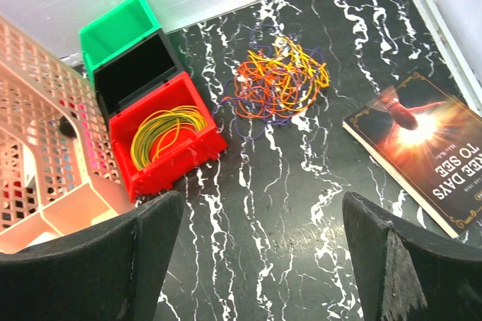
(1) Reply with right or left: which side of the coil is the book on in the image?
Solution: right
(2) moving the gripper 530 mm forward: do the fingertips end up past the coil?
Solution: yes
